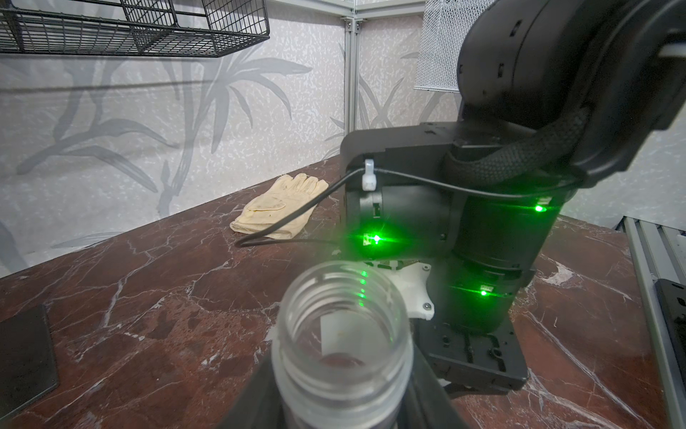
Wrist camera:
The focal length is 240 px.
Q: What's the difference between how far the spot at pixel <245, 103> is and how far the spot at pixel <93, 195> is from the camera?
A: 0.156 meters
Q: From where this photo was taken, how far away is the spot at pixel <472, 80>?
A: 0.130 meters
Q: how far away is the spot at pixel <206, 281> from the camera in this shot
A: 0.350 meters
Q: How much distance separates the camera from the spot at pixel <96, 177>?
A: 0.424 meters
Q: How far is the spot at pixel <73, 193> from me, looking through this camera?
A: 0.408 meters
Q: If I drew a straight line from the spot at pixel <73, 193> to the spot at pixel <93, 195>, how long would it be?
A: 0.023 meters
